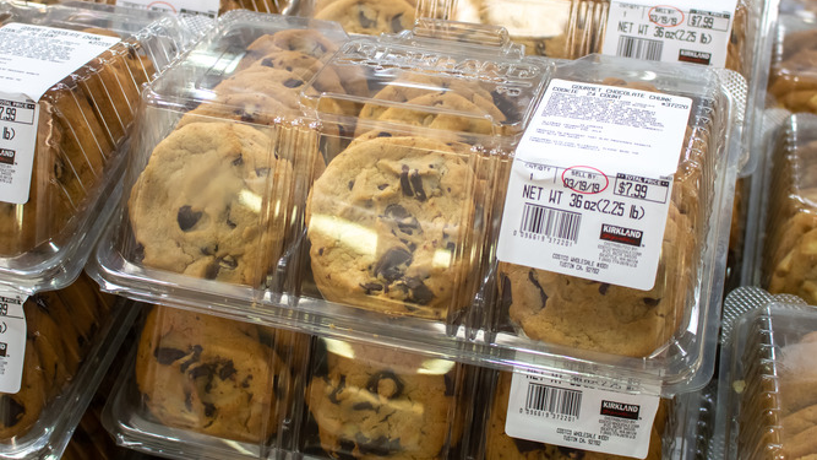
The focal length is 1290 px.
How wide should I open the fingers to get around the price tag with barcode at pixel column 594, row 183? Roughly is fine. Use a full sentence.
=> In reality, the price tag with barcode at pixel column 594, row 183 is 7 cm wide.
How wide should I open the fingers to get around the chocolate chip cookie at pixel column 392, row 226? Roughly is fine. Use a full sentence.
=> In reality, the chocolate chip cookie at pixel column 392, row 226 is 8 cm wide.
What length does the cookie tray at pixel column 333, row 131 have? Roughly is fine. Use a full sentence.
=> In real life, the cookie tray at pixel column 333, row 131 is about 29 cm long.
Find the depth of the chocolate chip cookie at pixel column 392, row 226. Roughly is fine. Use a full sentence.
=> Measured from the camera, the chocolate chip cookie at pixel column 392, row 226 is 61 cm away.
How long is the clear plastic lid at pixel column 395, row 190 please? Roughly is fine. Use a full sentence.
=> Physically, the clear plastic lid at pixel column 395, row 190 is about 29 cm in length.
